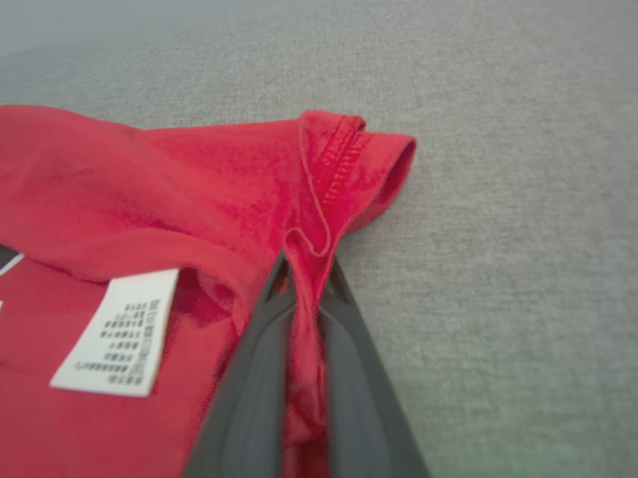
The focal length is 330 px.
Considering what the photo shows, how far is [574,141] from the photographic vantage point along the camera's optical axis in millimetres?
120

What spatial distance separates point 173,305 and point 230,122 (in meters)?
0.09

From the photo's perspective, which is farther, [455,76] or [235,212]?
[455,76]

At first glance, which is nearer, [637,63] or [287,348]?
[287,348]

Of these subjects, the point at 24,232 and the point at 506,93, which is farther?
the point at 506,93

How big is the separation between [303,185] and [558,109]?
111 millimetres

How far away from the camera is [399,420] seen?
5.5cm

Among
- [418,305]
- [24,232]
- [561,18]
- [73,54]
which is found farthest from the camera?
[73,54]

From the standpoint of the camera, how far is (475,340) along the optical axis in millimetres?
86

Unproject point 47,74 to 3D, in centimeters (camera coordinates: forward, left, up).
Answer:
(23.5, 20.9, 12.7)

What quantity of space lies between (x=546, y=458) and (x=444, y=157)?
0.309 feet

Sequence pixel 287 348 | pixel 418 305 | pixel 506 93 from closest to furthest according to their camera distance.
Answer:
pixel 287 348 → pixel 418 305 → pixel 506 93

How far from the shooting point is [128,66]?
0.704 feet

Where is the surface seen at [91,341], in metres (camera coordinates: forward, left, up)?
(0.089, 0.065, -0.029)

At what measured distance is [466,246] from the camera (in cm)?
10.1

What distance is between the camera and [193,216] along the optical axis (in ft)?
0.35

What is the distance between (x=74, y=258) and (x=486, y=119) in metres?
0.16

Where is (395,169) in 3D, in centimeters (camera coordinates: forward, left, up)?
(11.0, -2.6, 2.4)

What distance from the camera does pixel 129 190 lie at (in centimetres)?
11.4

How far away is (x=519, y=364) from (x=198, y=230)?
10.0 centimetres

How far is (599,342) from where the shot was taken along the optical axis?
0.08 metres

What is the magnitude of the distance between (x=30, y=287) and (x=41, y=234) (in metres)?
0.02

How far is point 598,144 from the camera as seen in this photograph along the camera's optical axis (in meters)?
0.12
